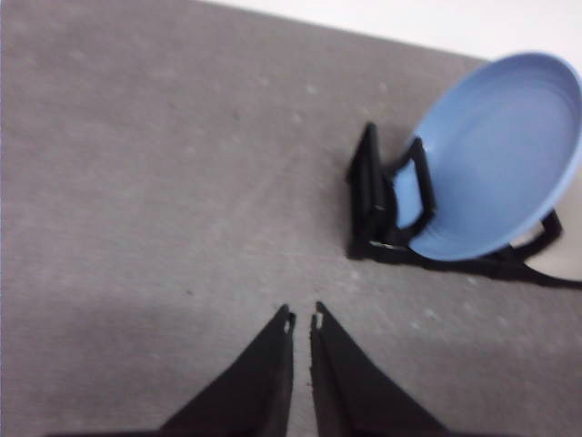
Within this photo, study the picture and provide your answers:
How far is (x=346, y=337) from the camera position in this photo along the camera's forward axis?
0.344 ft

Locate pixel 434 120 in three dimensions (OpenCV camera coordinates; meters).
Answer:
(0.143, -0.106, 0.452)

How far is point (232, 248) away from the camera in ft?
1.277

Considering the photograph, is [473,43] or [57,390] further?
[473,43]

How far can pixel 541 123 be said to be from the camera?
34.5 centimetres

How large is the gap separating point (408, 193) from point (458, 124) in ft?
0.292

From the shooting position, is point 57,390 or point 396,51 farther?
point 396,51

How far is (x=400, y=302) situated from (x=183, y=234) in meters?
0.214

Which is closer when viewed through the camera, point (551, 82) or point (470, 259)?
point (551, 82)

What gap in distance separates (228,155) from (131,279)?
0.180 m

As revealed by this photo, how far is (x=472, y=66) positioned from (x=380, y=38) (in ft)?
0.544

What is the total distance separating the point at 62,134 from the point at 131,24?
0.802 feet

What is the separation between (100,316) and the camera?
0.326 meters

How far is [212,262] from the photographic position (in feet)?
1.232

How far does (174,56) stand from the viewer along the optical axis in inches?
22.17

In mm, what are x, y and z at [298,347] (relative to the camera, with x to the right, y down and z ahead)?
(-3, 107, 341)

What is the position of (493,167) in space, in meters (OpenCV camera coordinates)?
(0.175, -0.047, 0.381)

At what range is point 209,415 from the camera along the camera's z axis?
0.073m

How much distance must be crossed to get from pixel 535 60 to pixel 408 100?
0.260m

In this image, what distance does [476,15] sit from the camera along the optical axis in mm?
690

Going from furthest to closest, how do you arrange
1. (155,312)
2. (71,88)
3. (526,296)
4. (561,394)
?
(71,88), (526,296), (561,394), (155,312)

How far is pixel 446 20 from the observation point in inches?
27.54

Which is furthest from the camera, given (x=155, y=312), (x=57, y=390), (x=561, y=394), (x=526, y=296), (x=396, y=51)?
(x=396, y=51)
